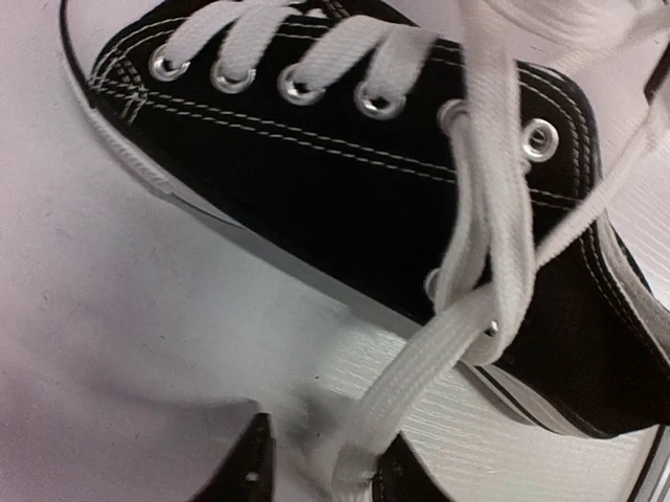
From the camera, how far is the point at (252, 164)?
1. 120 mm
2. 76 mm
2
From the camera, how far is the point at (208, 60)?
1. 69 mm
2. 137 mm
1
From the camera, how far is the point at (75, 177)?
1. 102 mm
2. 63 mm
1
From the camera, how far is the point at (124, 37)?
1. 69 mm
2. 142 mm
1
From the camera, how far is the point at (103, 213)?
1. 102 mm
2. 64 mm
1
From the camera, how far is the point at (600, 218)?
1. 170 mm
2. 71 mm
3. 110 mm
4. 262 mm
2
